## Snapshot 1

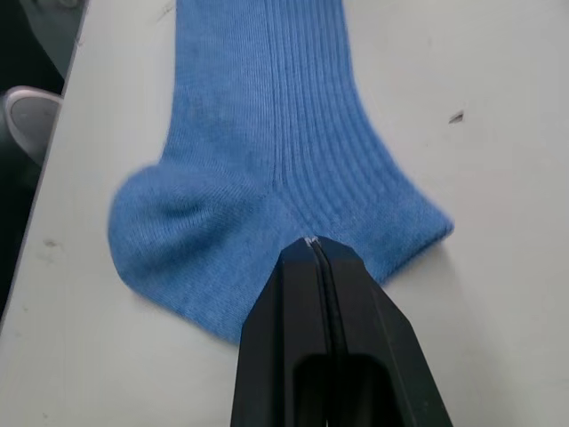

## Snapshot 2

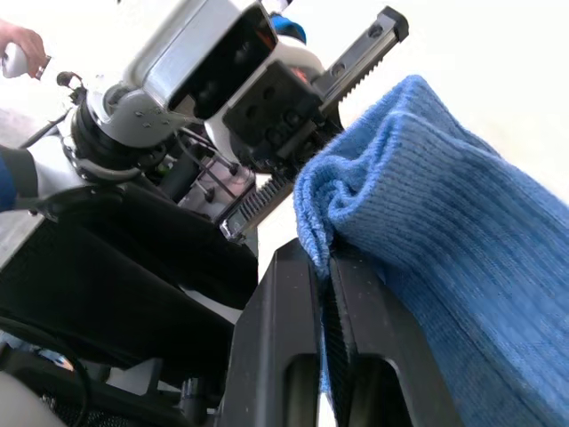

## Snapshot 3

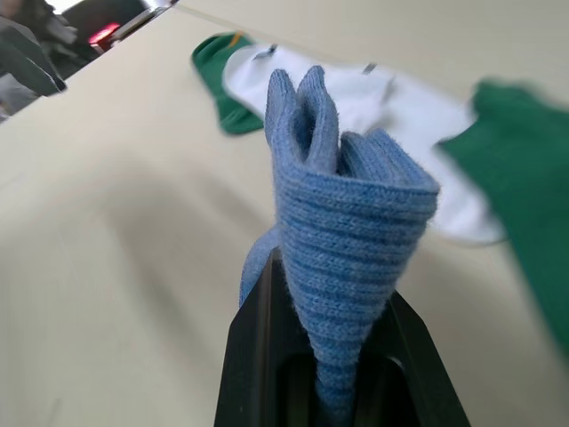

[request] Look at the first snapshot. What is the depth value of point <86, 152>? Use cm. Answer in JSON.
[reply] {"estimate_cm": 14.3}
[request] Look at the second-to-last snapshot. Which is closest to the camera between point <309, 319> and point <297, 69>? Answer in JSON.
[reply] {"estimate": "point <309, 319>"}
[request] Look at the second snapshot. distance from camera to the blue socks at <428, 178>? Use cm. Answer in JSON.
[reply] {"estimate_cm": 7.7}
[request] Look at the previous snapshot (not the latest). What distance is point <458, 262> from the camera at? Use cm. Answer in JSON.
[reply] {"estimate_cm": 8.3}
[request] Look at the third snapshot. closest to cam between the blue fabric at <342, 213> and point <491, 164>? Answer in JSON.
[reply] {"estimate": "blue fabric at <342, 213>"}
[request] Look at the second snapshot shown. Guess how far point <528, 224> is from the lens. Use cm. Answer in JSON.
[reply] {"estimate_cm": 7.7}
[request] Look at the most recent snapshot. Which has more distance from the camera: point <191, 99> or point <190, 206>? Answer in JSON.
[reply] {"estimate": "point <191, 99>"}
